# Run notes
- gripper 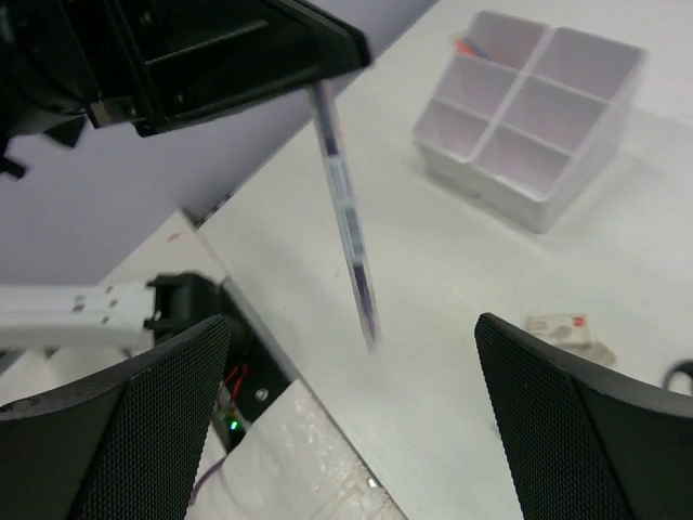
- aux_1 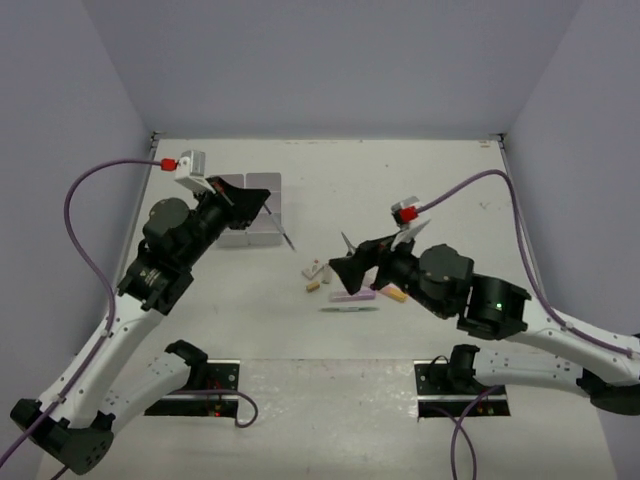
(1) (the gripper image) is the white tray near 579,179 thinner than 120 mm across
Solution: nope
